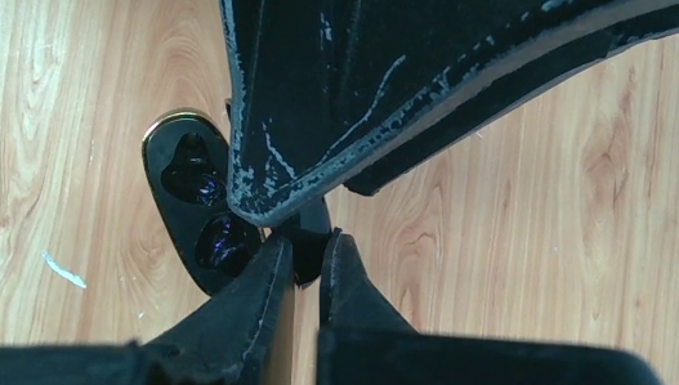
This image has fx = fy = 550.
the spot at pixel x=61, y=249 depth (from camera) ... 0.342 metres
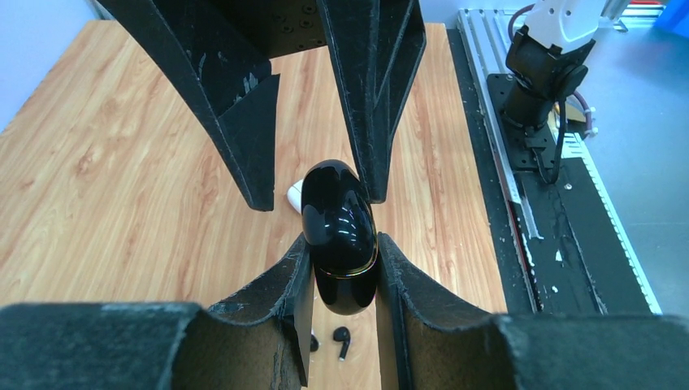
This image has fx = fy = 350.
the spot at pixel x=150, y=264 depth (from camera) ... 0.412 metres
